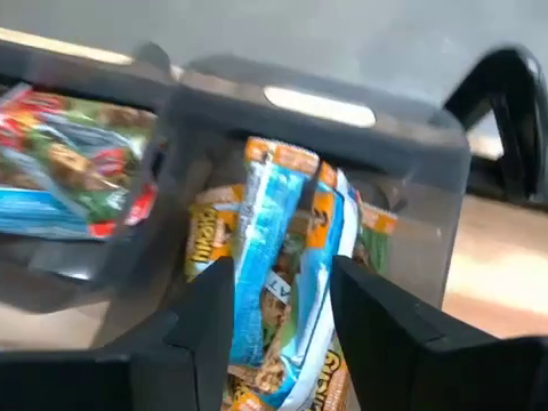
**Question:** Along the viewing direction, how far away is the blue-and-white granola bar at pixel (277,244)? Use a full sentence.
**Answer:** From the lens, the blue-and-white granola bar at pixel (277,244) is about 0.183m away.

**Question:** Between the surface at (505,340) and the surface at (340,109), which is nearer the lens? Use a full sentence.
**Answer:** Between the surface at (505,340) and the surface at (340,109), the nearer to the camera turns out to be the surface at (505,340).

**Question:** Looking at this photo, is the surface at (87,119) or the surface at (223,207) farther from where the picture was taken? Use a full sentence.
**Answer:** Of the surface at (87,119) and the surface at (223,207), the more distant from the viewpoint is the surface at (87,119).

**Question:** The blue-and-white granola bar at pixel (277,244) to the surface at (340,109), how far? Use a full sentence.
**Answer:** The vector from the blue-and-white granola bar at pixel (277,244) to the surface at (340,109) has a length of 0.078m.

